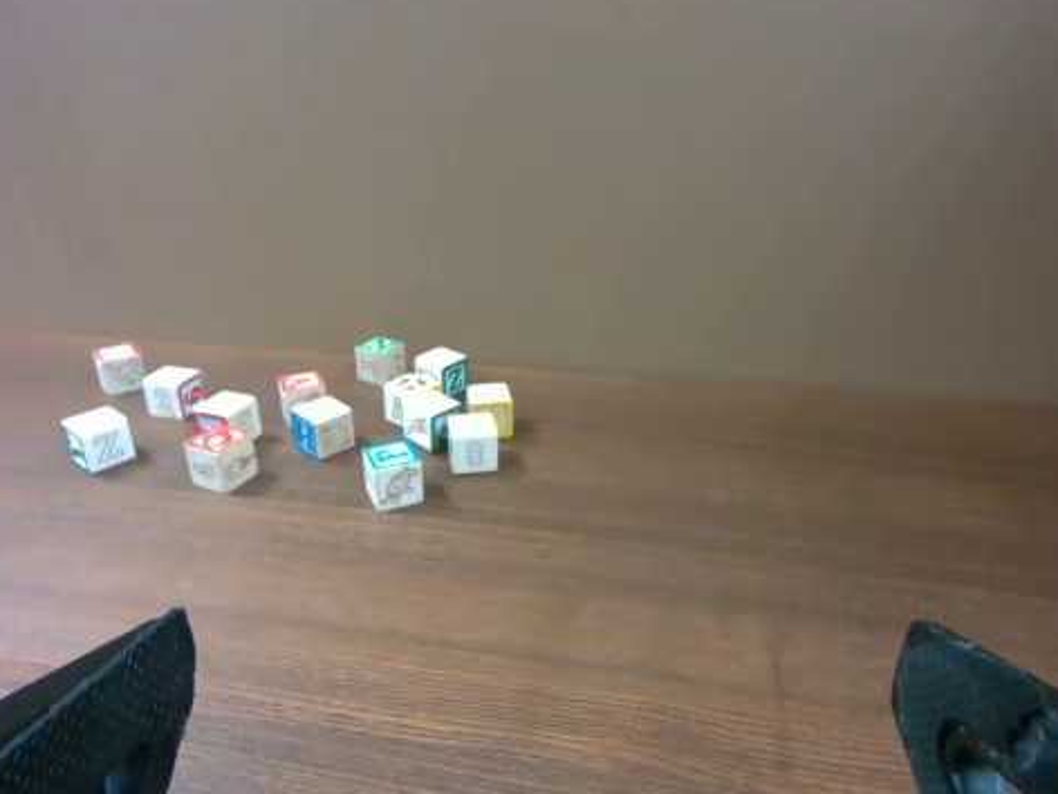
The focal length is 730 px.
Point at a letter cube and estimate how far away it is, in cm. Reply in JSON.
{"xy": [388, 458], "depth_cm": 43.4}
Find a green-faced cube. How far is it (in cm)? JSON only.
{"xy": [440, 364], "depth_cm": 55.4}
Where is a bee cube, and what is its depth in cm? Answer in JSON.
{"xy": [119, 357], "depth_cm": 56.4}
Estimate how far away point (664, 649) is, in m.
0.342
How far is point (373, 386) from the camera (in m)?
0.590
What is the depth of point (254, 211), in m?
0.621
